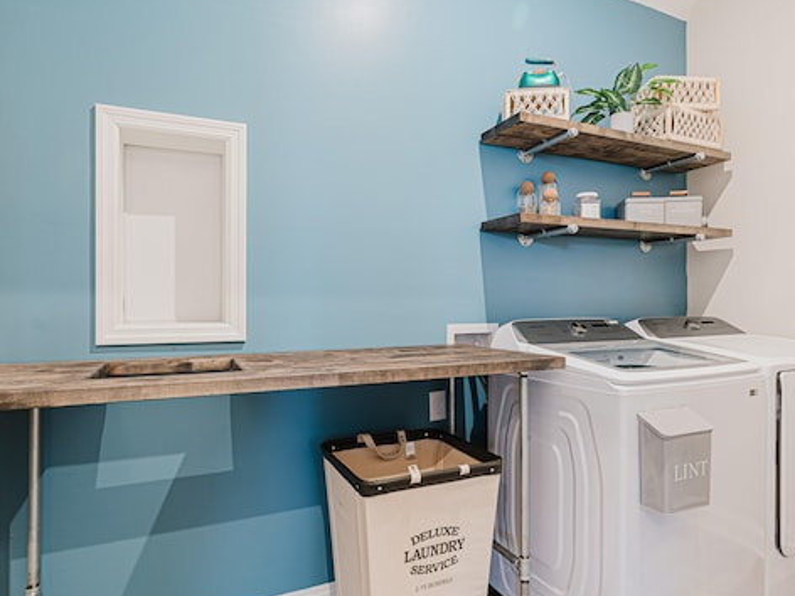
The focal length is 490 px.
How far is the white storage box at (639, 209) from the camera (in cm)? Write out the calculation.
Edges: (619, 208), (664, 210)
Actual span ≈ 21.0 cm
Span in pixels = √((664 − 619)² + (210 − 208)²) = 45 px
Distance = focal length × actual span ÷ span in pixels = 490 × 21.0 ÷ 45 = 228.7 cm
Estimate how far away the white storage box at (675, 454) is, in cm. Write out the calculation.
Edges: (674, 407), (674, 513)
Actual span ≈ 29.2 cm
Span in pixels = 513 − 407 = 106 px
Distance = focal length × actual span ÷ span in pixels = 490 × 29.2 ÷ 106 = 135.0 cm
